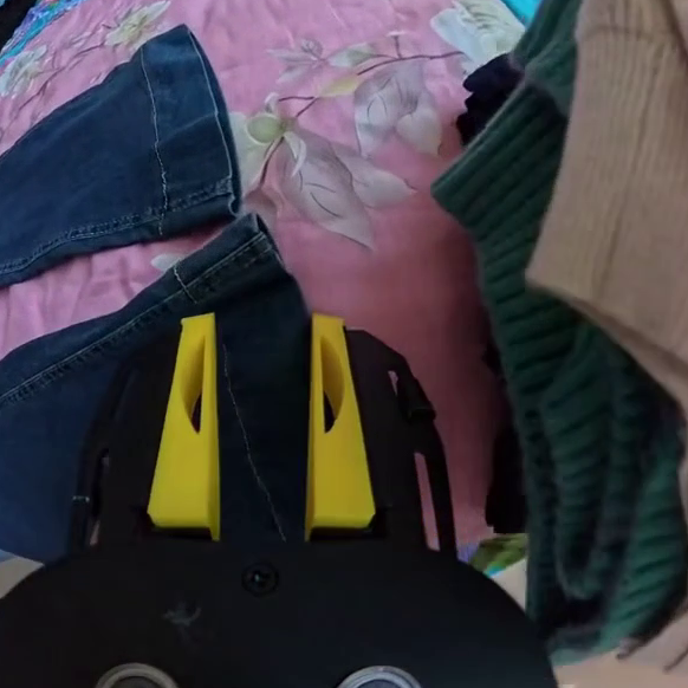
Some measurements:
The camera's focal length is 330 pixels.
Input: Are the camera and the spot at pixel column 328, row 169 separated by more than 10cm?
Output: yes
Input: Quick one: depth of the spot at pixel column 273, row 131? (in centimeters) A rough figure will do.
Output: 17cm
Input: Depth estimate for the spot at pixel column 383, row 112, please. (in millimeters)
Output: 173mm
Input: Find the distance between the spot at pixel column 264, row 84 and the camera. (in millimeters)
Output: 186mm
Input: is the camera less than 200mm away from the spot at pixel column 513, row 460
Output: yes
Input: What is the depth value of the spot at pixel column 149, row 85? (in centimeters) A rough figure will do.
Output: 18cm
